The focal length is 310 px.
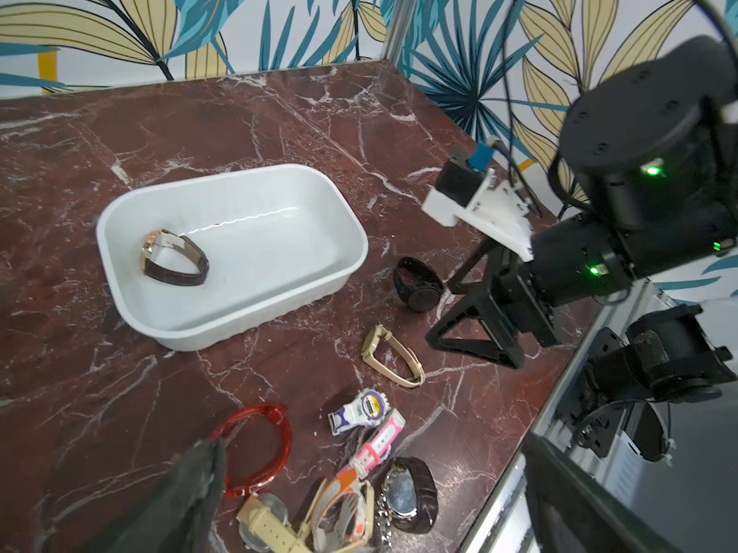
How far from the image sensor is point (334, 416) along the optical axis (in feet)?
0.966

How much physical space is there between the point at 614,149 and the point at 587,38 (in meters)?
0.568

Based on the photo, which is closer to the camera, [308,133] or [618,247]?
[618,247]

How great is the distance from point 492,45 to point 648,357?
621 mm

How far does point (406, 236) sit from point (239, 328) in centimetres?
27.8

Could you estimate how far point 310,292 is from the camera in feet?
1.079

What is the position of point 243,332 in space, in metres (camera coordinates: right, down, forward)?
(-0.136, 0.057, 0.339)

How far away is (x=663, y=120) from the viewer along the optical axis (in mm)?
139

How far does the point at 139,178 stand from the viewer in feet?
1.302

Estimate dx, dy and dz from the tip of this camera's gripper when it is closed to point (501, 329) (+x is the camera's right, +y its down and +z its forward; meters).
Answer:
(0.095, -0.014, 0.129)

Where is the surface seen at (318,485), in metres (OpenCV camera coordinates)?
(-0.047, 0.181, 0.287)

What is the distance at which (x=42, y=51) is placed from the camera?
1.359ft

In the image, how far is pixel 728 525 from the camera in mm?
381

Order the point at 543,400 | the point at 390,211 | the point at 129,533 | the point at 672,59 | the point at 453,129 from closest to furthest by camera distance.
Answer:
the point at 129,533
the point at 672,59
the point at 543,400
the point at 390,211
the point at 453,129

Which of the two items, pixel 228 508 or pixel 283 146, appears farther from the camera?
pixel 283 146

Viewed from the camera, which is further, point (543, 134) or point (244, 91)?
point (543, 134)

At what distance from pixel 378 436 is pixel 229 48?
64.7 cm

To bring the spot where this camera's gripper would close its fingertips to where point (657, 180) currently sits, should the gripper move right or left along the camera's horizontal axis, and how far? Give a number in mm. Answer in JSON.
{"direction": "right", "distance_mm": 138}

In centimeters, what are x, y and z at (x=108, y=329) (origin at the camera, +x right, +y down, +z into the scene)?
(-25.2, 4.8, 30.2)

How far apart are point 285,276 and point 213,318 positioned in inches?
3.60

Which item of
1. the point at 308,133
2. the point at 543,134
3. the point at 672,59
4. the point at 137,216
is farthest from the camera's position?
the point at 543,134

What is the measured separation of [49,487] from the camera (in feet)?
0.779

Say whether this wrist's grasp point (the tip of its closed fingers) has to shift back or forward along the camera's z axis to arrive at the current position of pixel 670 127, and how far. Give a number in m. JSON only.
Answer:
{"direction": "forward", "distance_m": 0.041}

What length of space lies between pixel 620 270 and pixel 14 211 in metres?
0.560

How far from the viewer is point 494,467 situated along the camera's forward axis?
0.343m

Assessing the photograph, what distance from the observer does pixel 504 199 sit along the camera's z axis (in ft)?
0.806

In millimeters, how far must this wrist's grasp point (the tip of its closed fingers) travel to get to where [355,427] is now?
246
